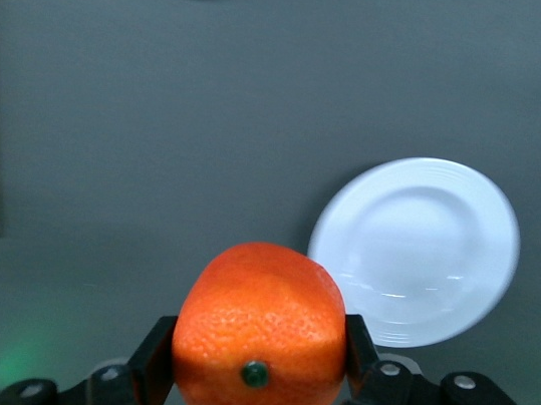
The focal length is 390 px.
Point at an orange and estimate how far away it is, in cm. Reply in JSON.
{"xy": [260, 340], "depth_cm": 12.8}
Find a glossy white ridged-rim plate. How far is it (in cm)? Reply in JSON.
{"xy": [417, 240], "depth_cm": 43.4}
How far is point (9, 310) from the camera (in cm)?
44.1
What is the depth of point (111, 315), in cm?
44.9
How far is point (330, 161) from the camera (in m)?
0.410
